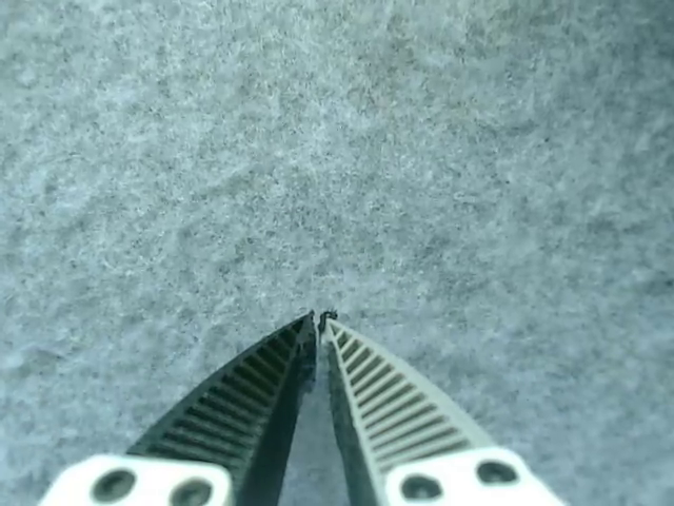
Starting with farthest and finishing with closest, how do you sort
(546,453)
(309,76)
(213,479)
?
1. (309,76)
2. (546,453)
3. (213,479)

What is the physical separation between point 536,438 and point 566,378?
17 mm

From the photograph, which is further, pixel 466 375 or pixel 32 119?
pixel 32 119

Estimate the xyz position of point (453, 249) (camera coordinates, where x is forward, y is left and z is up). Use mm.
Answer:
(129, -32, 1)

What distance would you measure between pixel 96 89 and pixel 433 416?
0.141m

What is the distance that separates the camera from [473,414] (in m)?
0.124

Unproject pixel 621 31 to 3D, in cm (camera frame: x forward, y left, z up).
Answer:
(12.8, -7.7, 6.0)

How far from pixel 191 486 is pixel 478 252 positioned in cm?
8.9

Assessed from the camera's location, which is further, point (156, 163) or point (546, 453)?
point (156, 163)

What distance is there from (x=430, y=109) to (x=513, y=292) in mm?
56

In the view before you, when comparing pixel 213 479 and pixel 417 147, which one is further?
pixel 417 147

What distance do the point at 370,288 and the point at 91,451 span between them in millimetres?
96

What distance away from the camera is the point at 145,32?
0.151 meters

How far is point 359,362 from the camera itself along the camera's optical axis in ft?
0.360

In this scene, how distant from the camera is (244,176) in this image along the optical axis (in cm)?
14.1

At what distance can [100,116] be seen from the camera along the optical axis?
151 millimetres

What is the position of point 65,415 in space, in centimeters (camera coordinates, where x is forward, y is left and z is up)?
(14.3, 8.2, -4.8)

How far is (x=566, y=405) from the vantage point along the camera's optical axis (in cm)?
12.1

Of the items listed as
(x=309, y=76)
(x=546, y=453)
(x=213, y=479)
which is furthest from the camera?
(x=309, y=76)

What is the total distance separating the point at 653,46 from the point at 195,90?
13.0 centimetres

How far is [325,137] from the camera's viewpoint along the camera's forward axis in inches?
5.45

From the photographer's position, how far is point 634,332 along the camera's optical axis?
4.72 inches

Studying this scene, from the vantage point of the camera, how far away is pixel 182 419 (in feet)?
0.298
